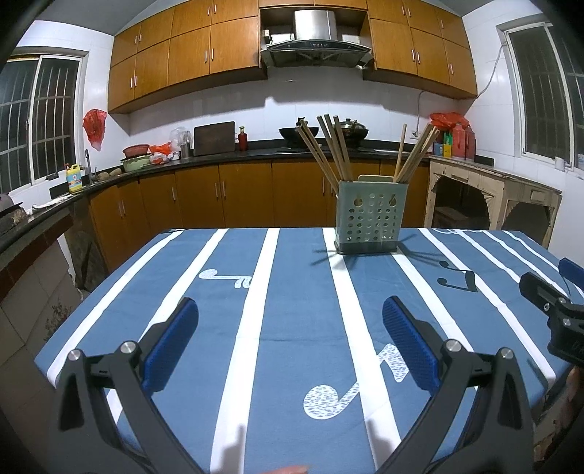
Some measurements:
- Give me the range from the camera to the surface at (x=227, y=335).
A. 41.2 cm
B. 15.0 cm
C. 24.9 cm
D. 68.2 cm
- C.
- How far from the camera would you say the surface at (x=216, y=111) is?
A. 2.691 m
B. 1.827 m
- B.
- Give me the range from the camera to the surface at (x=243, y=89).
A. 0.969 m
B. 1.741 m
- B.
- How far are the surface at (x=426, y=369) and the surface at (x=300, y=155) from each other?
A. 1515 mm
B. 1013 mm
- A.
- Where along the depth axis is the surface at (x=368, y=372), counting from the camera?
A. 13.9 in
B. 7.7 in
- B.
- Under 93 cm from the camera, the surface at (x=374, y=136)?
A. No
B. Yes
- A.
